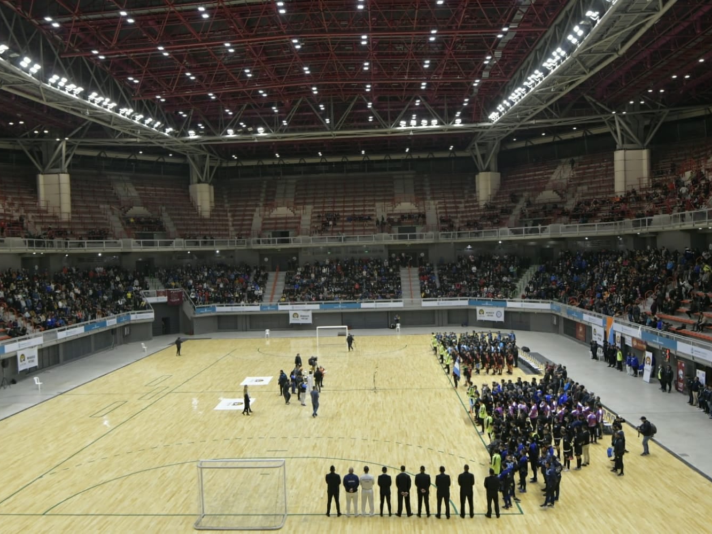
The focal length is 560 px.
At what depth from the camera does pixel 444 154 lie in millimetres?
60198

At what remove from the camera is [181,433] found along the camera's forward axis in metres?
20.3

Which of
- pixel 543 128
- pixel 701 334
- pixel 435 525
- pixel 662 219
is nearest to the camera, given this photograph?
pixel 435 525

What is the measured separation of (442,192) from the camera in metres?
58.0

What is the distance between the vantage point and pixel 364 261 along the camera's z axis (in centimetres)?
5318

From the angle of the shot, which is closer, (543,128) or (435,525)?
(435,525)

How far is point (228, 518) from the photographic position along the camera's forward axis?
13.5 meters

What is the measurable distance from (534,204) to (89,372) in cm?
3914

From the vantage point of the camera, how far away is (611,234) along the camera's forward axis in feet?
131

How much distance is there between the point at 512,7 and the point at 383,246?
3005 centimetres

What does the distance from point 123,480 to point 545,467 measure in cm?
1172

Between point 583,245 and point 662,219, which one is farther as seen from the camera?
point 583,245

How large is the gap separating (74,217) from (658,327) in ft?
144

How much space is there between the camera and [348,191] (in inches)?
2326

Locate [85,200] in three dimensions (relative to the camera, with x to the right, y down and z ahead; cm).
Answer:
(-2465, -610, 5043)

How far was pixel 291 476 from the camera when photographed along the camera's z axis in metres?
16.1

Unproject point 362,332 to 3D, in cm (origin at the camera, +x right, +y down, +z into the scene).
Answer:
(53, 523, 4483)

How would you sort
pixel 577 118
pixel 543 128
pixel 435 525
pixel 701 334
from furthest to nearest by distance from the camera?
pixel 543 128
pixel 577 118
pixel 701 334
pixel 435 525

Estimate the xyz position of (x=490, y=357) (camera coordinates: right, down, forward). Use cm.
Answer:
(688, 463, 2859)

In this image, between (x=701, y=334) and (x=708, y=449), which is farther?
(x=701, y=334)

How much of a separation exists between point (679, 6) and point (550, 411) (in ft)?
65.5

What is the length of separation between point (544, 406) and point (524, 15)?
62.4 ft

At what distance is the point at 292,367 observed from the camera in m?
32.1
